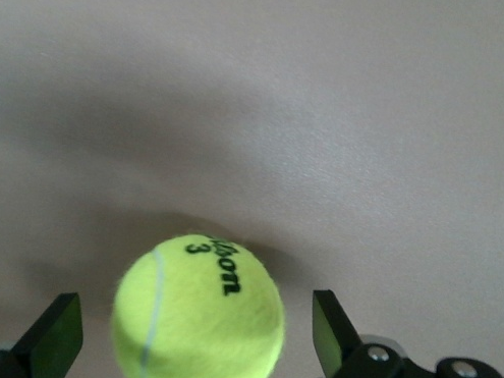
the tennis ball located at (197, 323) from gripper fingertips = 2.9cm.
